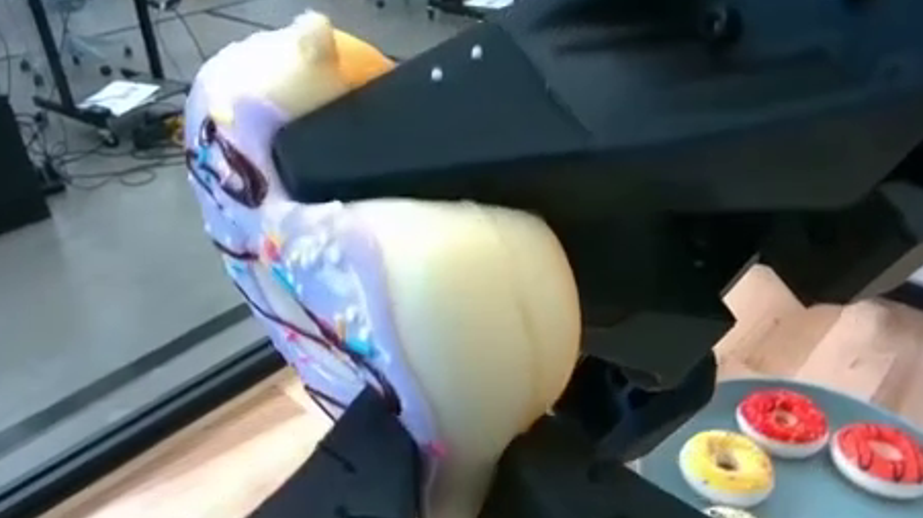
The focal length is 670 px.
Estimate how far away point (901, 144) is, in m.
0.08
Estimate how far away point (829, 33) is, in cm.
8.1
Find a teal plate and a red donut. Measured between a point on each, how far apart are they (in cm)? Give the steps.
Teal plate: at (817, 502), depth ≈ 36.9 cm
Red donut: at (780, 416), depth ≈ 40.4 cm
Offset in the image plane ≈ 4.1 cm
Depth offset = 40.4 − 36.9 = 3.5 cm
Distance = √(offset in the image plane² + depth offset²) = √(4.1² + 3.5²) = 5.4 cm
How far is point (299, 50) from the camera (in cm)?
9.0
